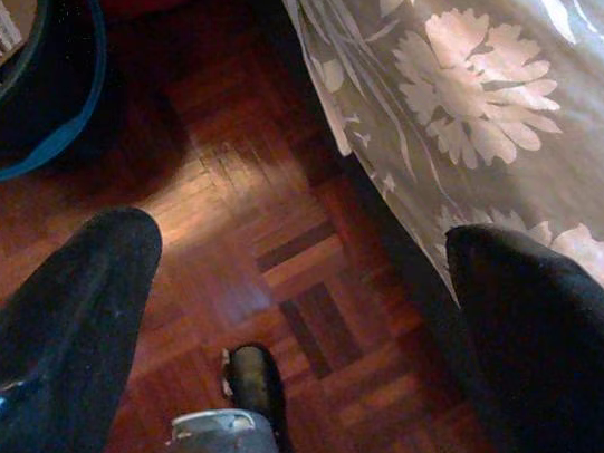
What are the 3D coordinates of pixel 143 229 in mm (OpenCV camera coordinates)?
(-32, 1, 90)

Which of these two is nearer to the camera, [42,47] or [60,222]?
[42,47]

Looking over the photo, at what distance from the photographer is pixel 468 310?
0.097 m

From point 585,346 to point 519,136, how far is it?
242 millimetres

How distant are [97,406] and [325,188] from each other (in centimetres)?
62.1

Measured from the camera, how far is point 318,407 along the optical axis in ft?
2.173

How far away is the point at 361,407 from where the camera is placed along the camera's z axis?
66.6 centimetres

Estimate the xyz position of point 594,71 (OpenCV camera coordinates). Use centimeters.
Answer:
(16.3, -8.7, 25.3)

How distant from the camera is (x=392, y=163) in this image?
1.353 feet

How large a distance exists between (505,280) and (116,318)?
6.7 cm

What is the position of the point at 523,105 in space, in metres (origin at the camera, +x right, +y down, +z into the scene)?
(0.132, -0.072, 0.270)

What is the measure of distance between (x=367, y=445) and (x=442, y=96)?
1.780 ft

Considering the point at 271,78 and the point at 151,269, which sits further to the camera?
the point at 271,78

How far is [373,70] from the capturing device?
0.363 metres

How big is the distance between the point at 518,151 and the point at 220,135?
481 millimetres

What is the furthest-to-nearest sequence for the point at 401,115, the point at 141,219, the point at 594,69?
the point at 401,115 → the point at 594,69 → the point at 141,219

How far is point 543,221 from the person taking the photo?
27.9 cm

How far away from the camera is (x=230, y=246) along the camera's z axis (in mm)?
665

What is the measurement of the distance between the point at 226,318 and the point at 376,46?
45.2 cm

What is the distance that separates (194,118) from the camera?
0.674 metres

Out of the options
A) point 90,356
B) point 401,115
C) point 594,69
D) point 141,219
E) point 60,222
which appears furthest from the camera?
point 60,222

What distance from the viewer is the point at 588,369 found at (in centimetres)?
6.3
